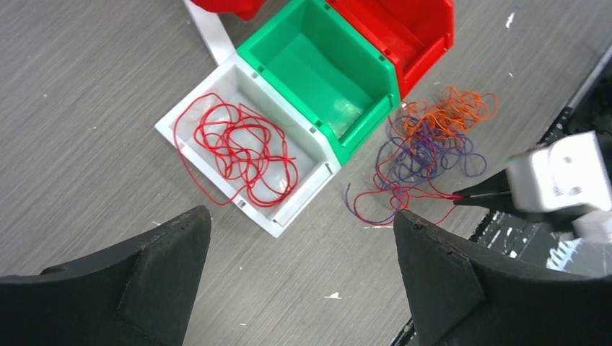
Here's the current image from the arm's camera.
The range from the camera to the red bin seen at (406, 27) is 458mm.
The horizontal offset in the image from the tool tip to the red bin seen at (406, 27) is 152mm right.
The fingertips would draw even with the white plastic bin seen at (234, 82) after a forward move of 246mm.
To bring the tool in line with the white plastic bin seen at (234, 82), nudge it left.
